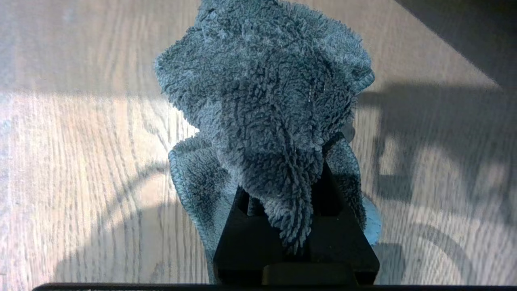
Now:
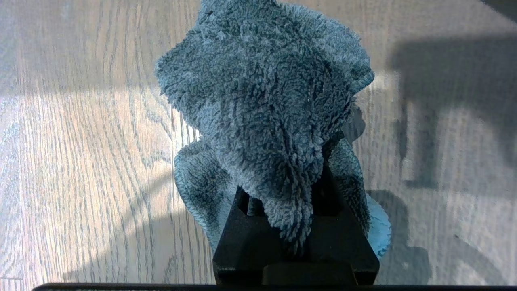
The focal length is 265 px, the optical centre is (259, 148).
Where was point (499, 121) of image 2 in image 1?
[464, 160]
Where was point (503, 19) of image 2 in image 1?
[475, 72]
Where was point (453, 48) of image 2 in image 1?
[432, 92]
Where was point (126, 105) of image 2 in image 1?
[124, 114]
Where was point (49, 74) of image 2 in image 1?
[47, 75]
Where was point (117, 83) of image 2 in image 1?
[117, 92]
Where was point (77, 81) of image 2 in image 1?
[76, 85]
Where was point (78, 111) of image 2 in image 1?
[75, 114]
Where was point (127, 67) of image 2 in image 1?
[127, 77]
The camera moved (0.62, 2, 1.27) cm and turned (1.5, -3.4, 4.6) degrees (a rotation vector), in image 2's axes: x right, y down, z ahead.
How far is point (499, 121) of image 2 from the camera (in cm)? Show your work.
Match in image 1: (464, 160)
Lens distortion: small
With the camera's turn undone = (464, 160) rotated by (-1.5, 3.4, -4.6) degrees = (491, 150)
Shift in y = 150 − 121 = 29 px
Pixels from centre = 150 − 148 = 2 px
Depth = (focal length × move down − pixels from centre × move ahead) ÷ shift = (265 × 2 − 2 × 1.27) ÷ 29 = (530 − 2.54) ÷ 29 = 527.46 ÷ 29 = 18.2 cm
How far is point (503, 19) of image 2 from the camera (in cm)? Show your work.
Match in image 1: (475, 72)
Lens distortion: small
With the camera's turn undone = (475, 72) rotated by (-1.5, 3.4, -4.6) degrees = (494, 57)
Shift in y = 57 − 19 = 38 px
Pixels from centre = 57 − 148 = -91 px
Depth = (focal length × move down − pixels from centre × move ahead) ÷ shift = (265 × 2 − (-91) × 1.27) ÷ 38 = (530 − (-115.57)) ÷ 38 = 645.57 ÷ 38 = 17.0 cm
